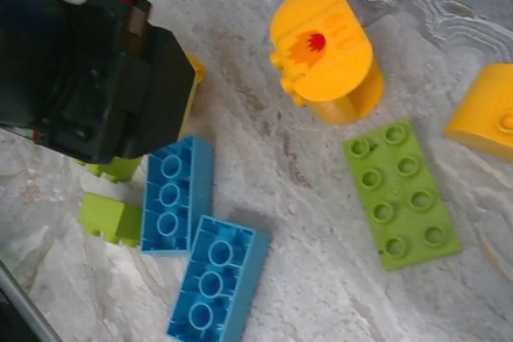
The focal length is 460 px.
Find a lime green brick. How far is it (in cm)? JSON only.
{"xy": [121, 169], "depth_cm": 28.3}
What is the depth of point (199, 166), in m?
0.25
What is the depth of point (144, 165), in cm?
28.9
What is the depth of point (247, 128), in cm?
25.6
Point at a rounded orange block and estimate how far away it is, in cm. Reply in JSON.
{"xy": [323, 56], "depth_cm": 20.7}
